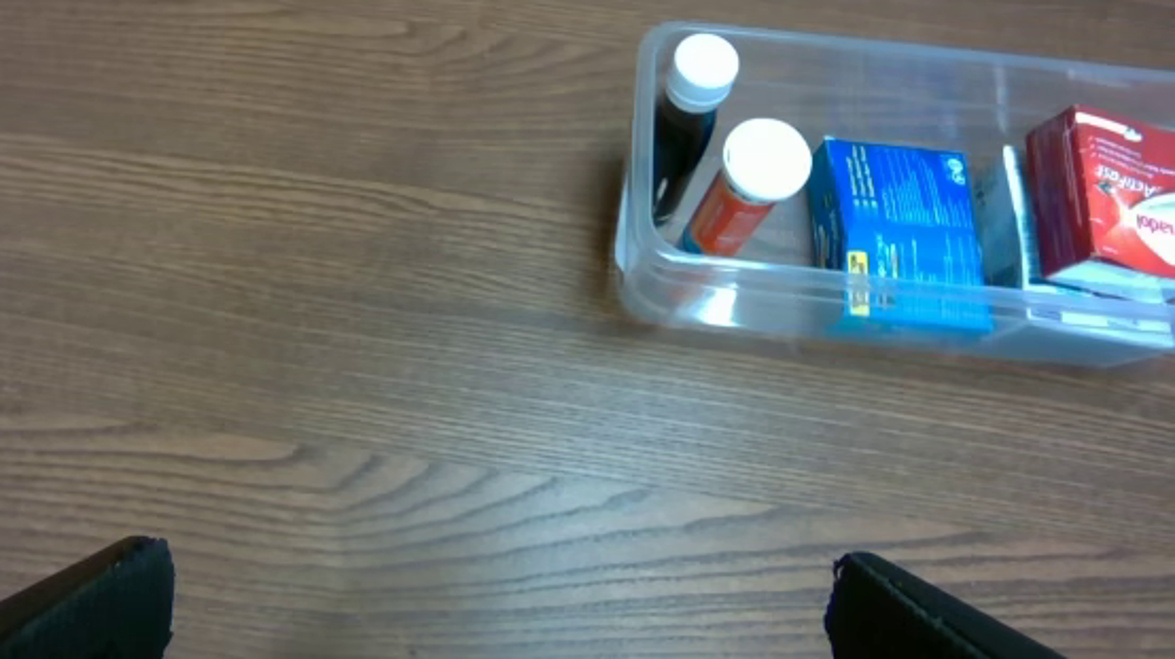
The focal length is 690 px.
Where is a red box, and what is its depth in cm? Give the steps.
Pixel: (1101, 155)
Endpoints: (1100, 111), (1100, 291)
Apparent size = 291 - 111 = 180 px
True size ≈ 9.4 cm
Distance from the camera = focal length * true size / apparent size = 690 * 9.4 / 180 = 36.0 cm
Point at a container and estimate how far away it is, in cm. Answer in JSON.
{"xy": [866, 90], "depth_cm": 36.1}
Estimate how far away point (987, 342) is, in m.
0.371
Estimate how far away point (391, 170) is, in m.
0.418
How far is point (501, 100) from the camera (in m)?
0.437
